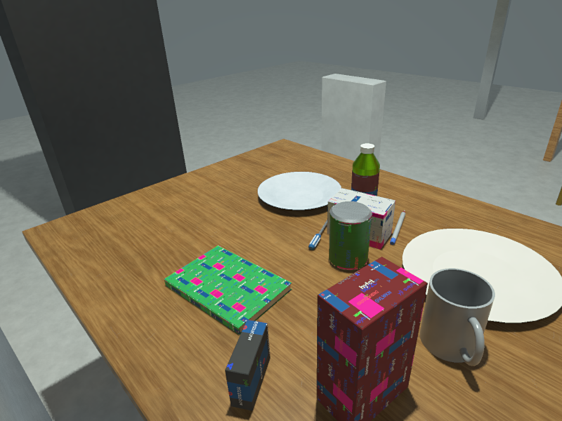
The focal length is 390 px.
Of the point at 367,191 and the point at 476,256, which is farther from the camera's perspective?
the point at 367,191

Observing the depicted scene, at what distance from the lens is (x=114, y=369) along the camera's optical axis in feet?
1.801

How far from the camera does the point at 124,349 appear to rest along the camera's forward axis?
57.7cm

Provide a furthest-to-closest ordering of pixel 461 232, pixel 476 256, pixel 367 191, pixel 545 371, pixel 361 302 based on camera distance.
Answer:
pixel 367 191, pixel 461 232, pixel 476 256, pixel 545 371, pixel 361 302

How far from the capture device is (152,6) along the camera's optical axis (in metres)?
1.693

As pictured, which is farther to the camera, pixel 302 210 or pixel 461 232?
pixel 302 210

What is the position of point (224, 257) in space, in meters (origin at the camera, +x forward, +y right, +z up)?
(0.741, -0.108, -0.091)

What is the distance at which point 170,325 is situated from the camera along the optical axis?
61.5 centimetres

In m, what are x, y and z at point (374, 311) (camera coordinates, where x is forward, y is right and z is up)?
(0.383, 0.093, -0.100)

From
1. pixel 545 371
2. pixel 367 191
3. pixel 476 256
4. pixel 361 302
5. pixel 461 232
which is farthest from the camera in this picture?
pixel 367 191

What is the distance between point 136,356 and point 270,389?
0.675 feet

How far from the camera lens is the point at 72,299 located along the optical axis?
0.677 meters

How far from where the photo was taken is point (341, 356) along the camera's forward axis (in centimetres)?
41.1

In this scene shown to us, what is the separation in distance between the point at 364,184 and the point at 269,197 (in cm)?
23.5

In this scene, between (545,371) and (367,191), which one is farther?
(367,191)

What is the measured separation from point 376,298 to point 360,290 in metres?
0.019

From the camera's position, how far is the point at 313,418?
1.551 ft

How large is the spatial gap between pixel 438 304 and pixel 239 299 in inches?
11.99

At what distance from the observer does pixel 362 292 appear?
0.407 m

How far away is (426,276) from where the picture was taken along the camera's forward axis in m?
0.679

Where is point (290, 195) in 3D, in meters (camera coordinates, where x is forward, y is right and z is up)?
(0.978, 0.024, 0.038)

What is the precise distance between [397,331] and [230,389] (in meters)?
0.214

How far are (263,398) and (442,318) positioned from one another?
0.256 m
